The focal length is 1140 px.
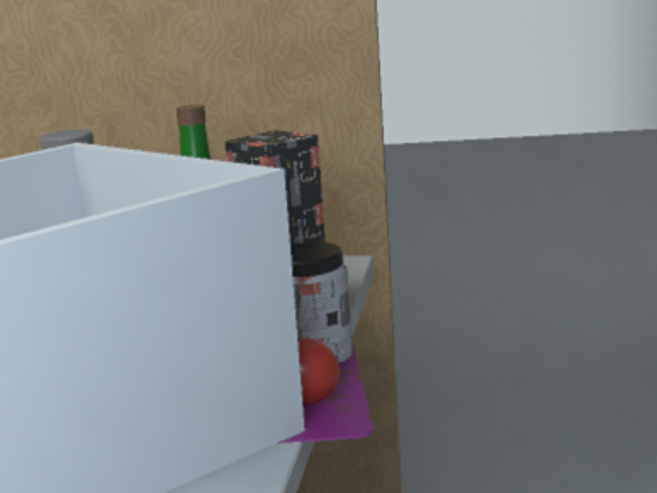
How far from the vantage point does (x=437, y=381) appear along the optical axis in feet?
8.65

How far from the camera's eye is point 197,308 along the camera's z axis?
84.2 centimetres

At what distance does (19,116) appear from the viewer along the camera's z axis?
1.55m

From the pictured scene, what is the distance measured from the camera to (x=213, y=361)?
0.86 meters

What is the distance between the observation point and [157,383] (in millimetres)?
825

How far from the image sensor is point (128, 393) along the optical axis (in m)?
0.81

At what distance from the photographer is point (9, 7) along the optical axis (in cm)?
151.0

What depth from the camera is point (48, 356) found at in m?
0.76

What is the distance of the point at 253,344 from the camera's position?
887 millimetres
